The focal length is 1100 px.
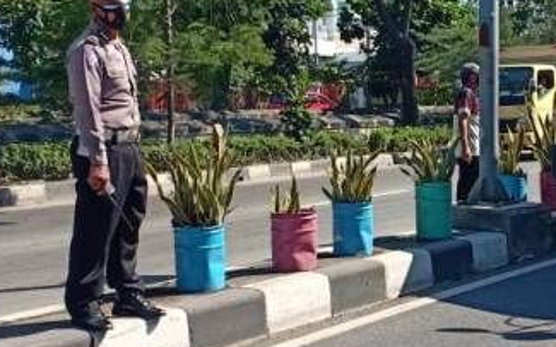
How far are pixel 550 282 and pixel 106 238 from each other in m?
3.83

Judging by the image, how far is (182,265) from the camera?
6.63 m

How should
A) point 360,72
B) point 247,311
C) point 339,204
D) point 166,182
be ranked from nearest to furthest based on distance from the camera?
point 247,311 → point 339,204 → point 166,182 → point 360,72

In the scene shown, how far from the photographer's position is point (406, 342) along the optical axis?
6.42 meters

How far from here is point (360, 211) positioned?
7.92 m

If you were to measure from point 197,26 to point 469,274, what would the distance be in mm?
10438

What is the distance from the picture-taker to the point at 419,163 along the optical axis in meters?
8.72

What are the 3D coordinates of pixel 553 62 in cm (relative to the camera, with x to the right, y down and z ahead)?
(596, -240, 2365)

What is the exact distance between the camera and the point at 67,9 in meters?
16.4

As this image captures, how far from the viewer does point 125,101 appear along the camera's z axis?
573 cm

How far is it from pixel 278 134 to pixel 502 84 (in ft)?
15.5

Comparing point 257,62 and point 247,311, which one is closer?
point 247,311

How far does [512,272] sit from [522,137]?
2.47 m

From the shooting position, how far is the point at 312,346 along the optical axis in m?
6.37

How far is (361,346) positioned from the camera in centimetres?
635

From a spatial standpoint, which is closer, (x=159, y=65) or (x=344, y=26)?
(x=159, y=65)

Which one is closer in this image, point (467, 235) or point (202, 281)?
point (202, 281)

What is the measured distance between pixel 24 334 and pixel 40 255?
4.89 meters

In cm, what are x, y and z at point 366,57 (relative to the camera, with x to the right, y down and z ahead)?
(318, -416, 3929)

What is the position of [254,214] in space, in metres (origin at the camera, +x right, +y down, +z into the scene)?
(-0.29, 0.49, 13.38)

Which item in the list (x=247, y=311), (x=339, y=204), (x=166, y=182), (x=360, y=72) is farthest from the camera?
(x=360, y=72)

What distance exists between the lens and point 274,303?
21.7 feet

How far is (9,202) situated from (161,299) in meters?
9.18
